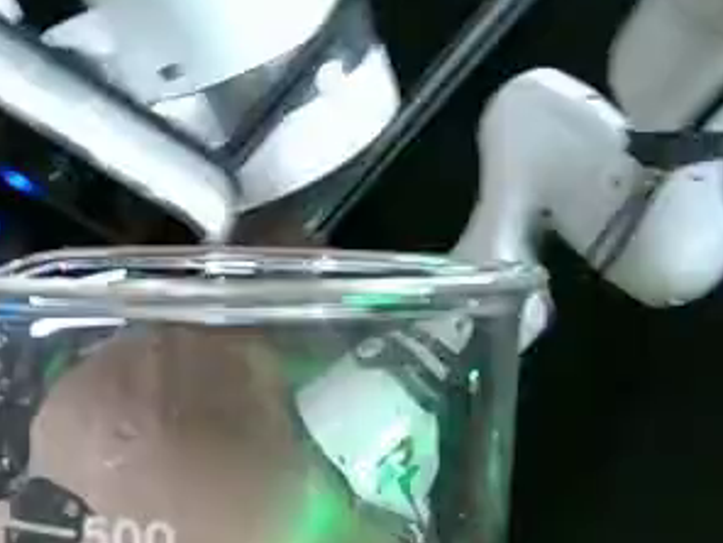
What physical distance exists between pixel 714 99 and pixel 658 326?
0.843 ft

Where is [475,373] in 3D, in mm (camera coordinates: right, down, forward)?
(14, 13, 122)

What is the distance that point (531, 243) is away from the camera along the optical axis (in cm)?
87.4

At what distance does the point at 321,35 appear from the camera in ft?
1.17

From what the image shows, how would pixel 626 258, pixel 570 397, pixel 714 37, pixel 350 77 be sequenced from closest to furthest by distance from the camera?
1. pixel 350 77
2. pixel 714 37
3. pixel 626 258
4. pixel 570 397

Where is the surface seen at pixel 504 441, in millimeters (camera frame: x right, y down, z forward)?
(19, 23, 128)

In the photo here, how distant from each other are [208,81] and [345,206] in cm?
122.7

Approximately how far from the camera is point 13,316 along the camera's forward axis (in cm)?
10.5

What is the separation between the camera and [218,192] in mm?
275

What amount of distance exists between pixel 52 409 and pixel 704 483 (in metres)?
0.83

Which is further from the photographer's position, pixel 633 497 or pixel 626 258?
pixel 633 497

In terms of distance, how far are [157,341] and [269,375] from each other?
0.55 inches

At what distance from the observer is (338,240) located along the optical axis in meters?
1.58

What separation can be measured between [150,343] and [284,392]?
17 mm

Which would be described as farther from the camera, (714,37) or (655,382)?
(655,382)

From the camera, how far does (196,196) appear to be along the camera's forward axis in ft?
0.88

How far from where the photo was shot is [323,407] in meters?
0.12

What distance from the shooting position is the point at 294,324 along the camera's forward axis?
111 millimetres

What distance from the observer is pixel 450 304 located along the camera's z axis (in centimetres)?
11.9

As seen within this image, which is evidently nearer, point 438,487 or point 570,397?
point 438,487

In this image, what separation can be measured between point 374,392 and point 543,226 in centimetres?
77.2

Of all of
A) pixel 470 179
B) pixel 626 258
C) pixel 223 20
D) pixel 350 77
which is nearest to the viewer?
pixel 223 20

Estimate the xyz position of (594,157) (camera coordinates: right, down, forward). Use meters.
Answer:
(0.188, -0.090, 0.813)
